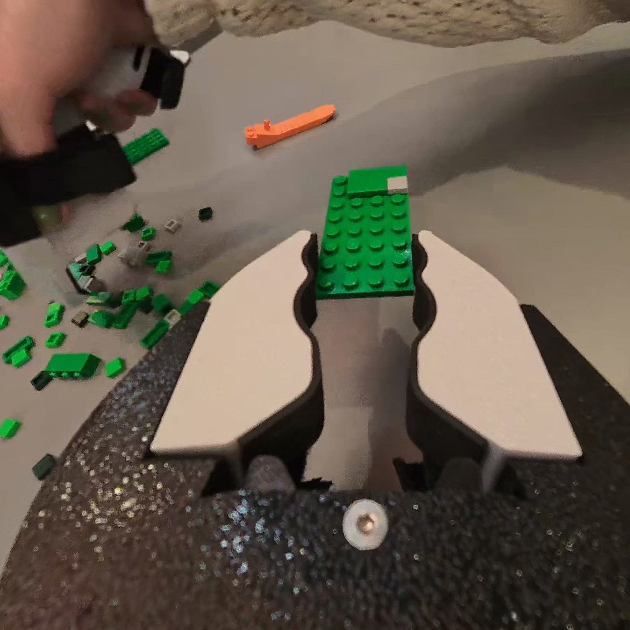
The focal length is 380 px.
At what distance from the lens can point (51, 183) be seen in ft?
0.561

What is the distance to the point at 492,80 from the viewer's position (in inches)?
9.58

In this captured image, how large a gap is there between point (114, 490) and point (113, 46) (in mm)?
185

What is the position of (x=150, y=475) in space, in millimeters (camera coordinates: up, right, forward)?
(-24, -25, 66)

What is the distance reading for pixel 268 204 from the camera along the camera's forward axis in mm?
251

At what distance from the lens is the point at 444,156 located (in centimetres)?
22.1

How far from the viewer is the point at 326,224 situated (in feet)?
0.461

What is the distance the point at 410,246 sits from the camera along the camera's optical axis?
124mm

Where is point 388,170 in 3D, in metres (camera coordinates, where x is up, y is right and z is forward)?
(0.061, 0.031, 0.147)

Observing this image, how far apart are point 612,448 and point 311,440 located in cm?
5.3

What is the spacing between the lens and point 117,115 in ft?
0.621

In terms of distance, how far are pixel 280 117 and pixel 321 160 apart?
0.260 ft

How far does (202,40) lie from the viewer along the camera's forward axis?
448 mm

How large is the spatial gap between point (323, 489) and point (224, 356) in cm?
9.5

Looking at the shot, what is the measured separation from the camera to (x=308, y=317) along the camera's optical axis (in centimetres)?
10.8

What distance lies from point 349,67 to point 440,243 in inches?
11.22

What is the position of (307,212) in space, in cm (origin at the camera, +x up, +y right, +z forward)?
(6.7, -0.3, 23.5)

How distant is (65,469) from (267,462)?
0.032 meters
